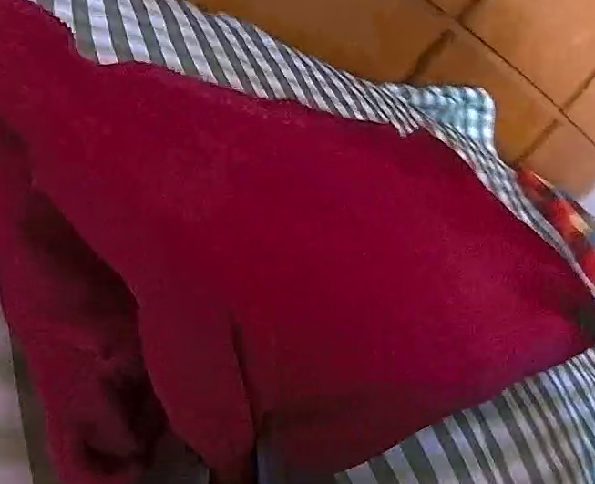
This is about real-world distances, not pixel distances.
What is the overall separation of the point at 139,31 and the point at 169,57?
0.039 metres

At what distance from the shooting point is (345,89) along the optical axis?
25.17 inches

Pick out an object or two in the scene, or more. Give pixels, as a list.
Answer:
- dark red fleece garment (233, 247)

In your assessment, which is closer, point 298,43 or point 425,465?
point 425,465

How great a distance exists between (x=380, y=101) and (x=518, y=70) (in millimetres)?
383

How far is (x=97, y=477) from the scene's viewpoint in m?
0.141

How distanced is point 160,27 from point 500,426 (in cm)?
40.7

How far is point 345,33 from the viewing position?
724mm

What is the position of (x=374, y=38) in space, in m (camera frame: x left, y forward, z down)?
(-0.111, 0.749, -0.284)

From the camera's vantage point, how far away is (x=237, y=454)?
3.94 inches

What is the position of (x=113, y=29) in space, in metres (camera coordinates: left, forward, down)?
(0.139, 0.403, -0.169)

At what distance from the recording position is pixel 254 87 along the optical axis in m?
0.481

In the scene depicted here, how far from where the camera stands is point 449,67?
848mm

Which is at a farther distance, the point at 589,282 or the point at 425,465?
the point at 589,282

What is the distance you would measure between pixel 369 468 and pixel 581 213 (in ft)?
2.588

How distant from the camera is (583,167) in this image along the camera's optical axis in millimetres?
1258

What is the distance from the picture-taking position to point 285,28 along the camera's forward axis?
680 millimetres

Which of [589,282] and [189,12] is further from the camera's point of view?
[589,282]
